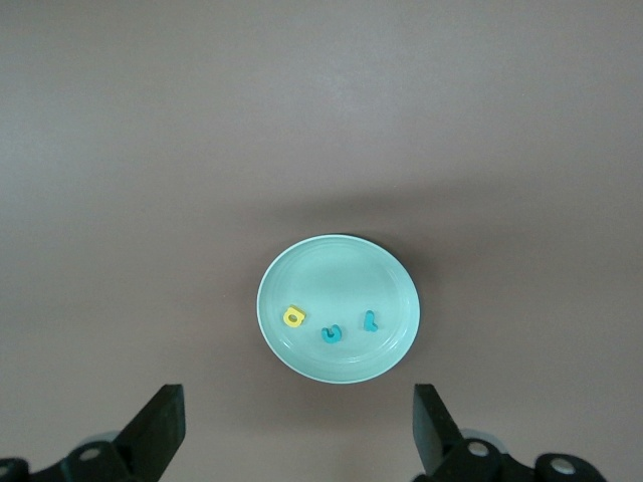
[INFO] distance from fingertips to the green plate at (301, 262): 0.318 m
